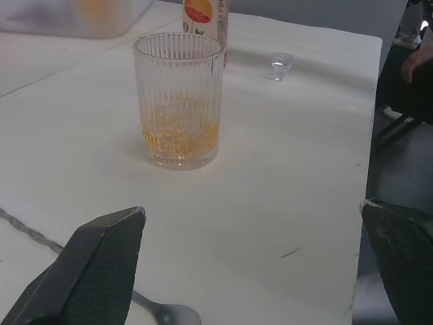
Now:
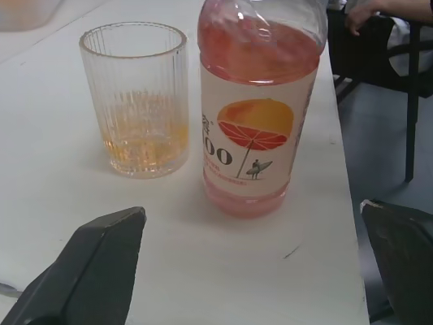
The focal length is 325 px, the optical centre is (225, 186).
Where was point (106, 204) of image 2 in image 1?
[136, 186]
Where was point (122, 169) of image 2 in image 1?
[155, 158]
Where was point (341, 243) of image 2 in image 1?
[341, 254]
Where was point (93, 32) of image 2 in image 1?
[147, 38]
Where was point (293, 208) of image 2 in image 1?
[302, 216]
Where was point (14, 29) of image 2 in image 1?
[95, 37]
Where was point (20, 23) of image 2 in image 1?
[101, 32]
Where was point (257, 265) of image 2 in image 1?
[254, 258]
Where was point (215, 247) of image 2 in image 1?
[220, 236]
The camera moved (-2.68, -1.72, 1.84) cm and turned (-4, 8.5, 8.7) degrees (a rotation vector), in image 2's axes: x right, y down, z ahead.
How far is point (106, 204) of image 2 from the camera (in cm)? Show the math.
Same point in image 1: (136, 186)
Lens distortion: small
Without the rotation = (136, 186) rotated by (4, -8.5, -8.7) degrees = (81, 181)
Disparity in x = 81 - 106 = -25 px
Pixels from centre = 81 - 225 = -144 px
Depth = (focal length * move right - pixels from centre * move ahead) / disparity = (325 * (-2.68) - (-144) * 1.84) / (-25) = (-871 - (-264.96)) / (-25) = -606.04 / (-25) = 24.2 cm
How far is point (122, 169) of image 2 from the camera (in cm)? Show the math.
Same point in image 1: (155, 158)
Lens distortion: small
Without the rotation = (155, 158) rotated by (4, -8.5, -8.7) degrees = (96, 149)
Disparity in x = 96 - 122 = -26 px
Pixels from centre = 96 - 225 = -129 px
Depth = (focal length * move right - pixels from centre * move ahead) / disparity = (325 * (-2.68) - (-129) * 1.84) / (-26) = (-871 - (-237.36)) / (-26) = -633.64 / (-26) = 24.4 cm
